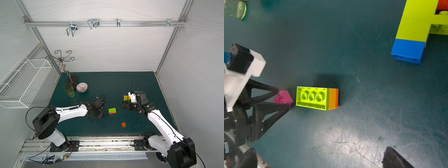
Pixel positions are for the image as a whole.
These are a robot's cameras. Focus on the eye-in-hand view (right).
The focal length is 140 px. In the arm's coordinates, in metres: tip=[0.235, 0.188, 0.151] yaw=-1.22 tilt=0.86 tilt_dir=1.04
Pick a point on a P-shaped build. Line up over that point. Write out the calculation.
P-shaped build: pixel (426, 19)
Spot straight below the gripper: (374, 126)
Error right in the image ~ 0.072 m
Error up in the image ~ 0.124 m
Image right, in the arm's axes = (cos(yaw), sin(yaw)) = (cos(-1.22), sin(-1.22)) = (0.344, -0.939)
Image up, in the arm's axes = (-sin(yaw), cos(yaw)) = (0.939, 0.344)
Move = error right * image right + error up * image up = 0.072 * (0.344, -0.939) + 0.124 * (0.939, 0.344) = (0.141, -0.025) m
Target = tip + move = (0.235, 0.188) + (0.141, -0.025) = (0.376, 0.163) m
Length of the move = sqrt(0.141**2 + (-0.025)**2) = 0.143 m
Already lined up (within 0.02 m)? 0.143 >= 0.02, so no
